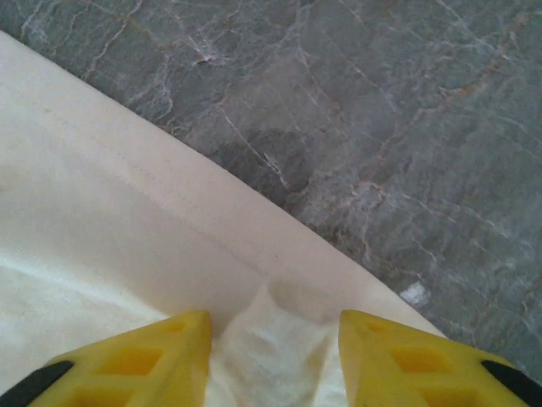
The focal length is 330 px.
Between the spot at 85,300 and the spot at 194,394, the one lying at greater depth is the spot at 85,300.
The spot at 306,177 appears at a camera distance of 10.5 cm.
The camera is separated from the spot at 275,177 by 10.5 cm.
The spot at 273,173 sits 10.5 cm from the camera.
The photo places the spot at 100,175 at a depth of 10.4 cm.
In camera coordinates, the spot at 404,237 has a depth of 10.8 cm.
